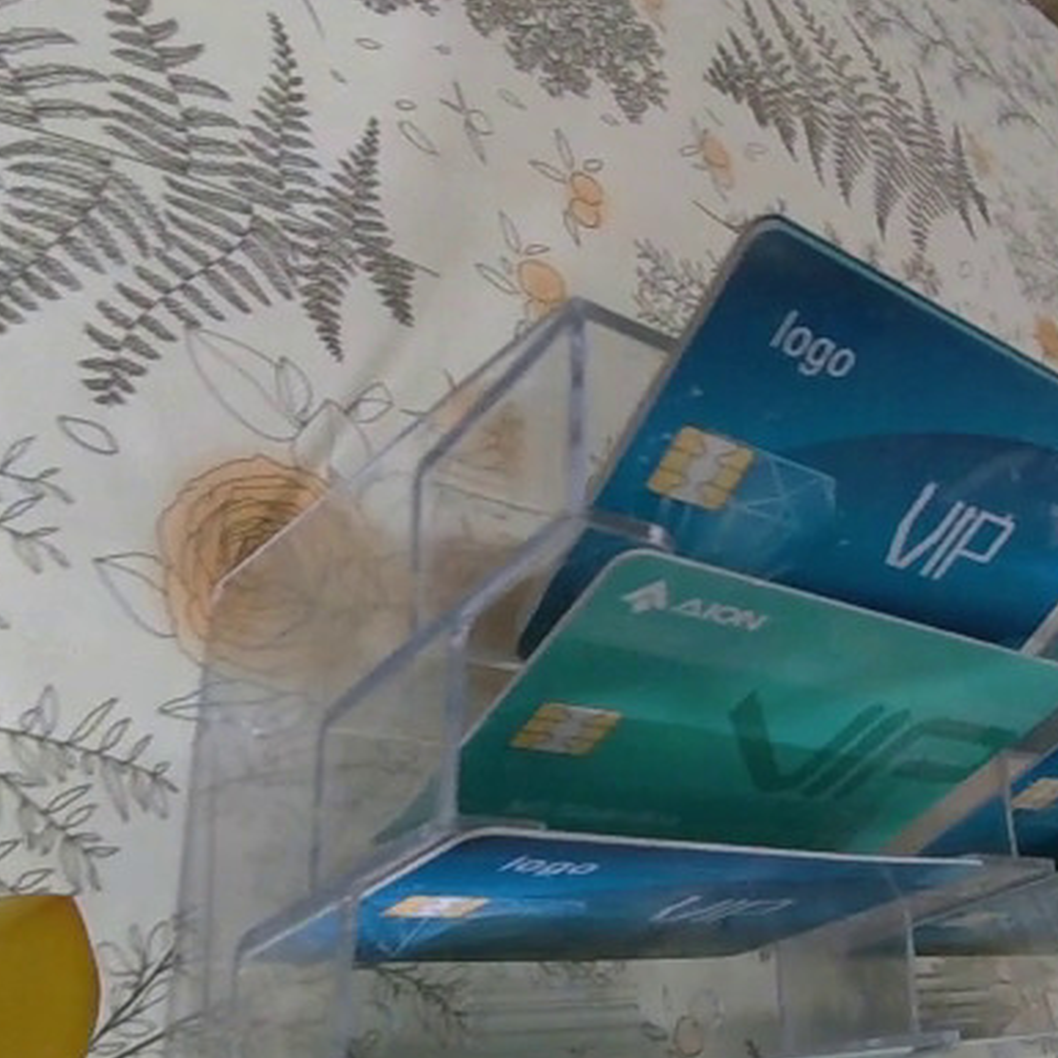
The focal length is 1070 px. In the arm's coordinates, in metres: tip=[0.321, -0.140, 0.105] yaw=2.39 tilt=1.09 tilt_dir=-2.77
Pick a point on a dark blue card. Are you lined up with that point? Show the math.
Dark blue card: at (869, 449)
Spot straight below the gripper: (239, 1001)
Error right in the image ≈ 0.029 m
Error up in the image ≈ 0.055 m
Image right, in the arm's axes = (cos(yaw), sin(yaw)) = (cos(2.39), sin(2.39)) = (-0.731, 0.683)
Image up, in the arm's axes = (-sin(yaw), cos(yaw)) = (-0.683, -0.731)
Move = error right × image right + error up × image up = 0.029 × (-0.731, 0.683) + 0.055 × (-0.683, -0.731) = (-0.059, -0.020) m
Goal = tip + move = (0.321, -0.140) + (-0.059, -0.020) = (0.262, -0.160) m
Length of the move = √((-0.059)² + (-0.020)²) = 0.062 m
Lined up (within 0.02 m)? 0.062 ≥ 0.02, so no
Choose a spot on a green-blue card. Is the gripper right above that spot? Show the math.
Green-blue card: at (773, 713)
Spot straight below the gripper: (239, 1001)
Error right in the image ≈ 0.034 m
Error up in the image ≈ 0.030 m
Image right, in the arm's axes = (cos(yaw), sin(yaw)) = (cos(2.39), sin(2.39)) = (-0.731, 0.683)
Image up, in the arm's axes = (-sin(yaw), cos(yaw)) = (-0.683, -0.731)
Move = error right × image right + error up × image up = 0.034 × (-0.731, 0.683) + 0.030 × (-0.683, -0.731) = (-0.045, 0.001) m
Goal = tip + move = (0.321, -0.140) + (-0.045, 0.001) = (0.276, -0.139) m
Length of the move = √((-0.045)² + 0.001²) = 0.045 m
Lined up (within 0.02 m)? 0.045 ≥ 0.02, so no
